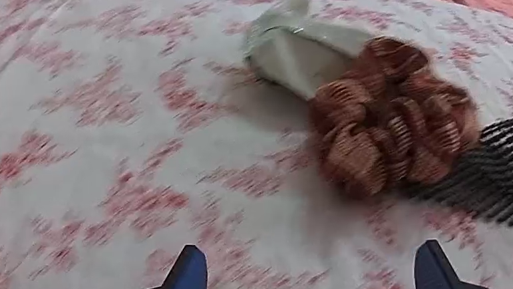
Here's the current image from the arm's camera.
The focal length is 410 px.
Operator: Do you think the brown checked scrunchie is too wide for the gripper fingers if they open to 6.4 inches?
a. No
b. Yes
Robot: a
Operator: Holding the camera still, in which sideways direction must the brown checked scrunchie be moved to be centred in the image?
a. right
b. left
Robot: b
